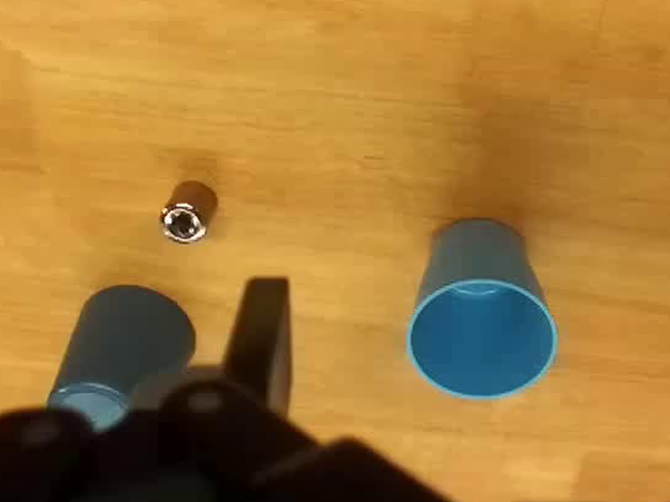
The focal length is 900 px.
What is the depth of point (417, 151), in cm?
50.5
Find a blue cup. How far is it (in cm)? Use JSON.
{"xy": [479, 331], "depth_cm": 49.8}
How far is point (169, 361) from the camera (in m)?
0.533
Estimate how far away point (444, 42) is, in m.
0.472
